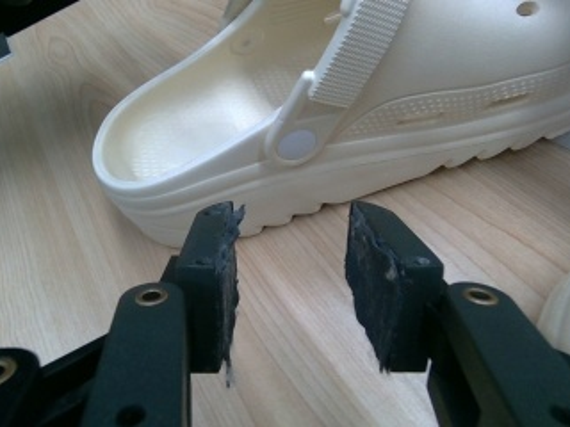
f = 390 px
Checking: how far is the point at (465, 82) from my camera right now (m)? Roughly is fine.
0.15 meters

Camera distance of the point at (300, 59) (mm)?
202 millimeters

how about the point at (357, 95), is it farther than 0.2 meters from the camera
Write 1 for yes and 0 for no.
0

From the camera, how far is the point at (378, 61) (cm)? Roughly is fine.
13 centimeters

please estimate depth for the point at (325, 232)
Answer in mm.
191 millimeters

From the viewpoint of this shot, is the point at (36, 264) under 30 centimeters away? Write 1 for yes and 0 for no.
1

